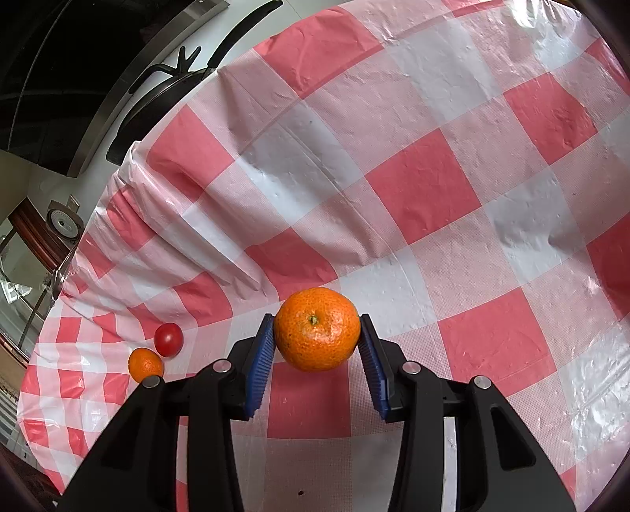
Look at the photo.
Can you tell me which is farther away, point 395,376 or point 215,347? point 215,347
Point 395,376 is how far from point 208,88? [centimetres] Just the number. 17.9
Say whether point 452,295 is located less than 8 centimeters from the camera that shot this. No.
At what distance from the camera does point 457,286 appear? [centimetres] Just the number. 12.7
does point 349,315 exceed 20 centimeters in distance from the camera No.
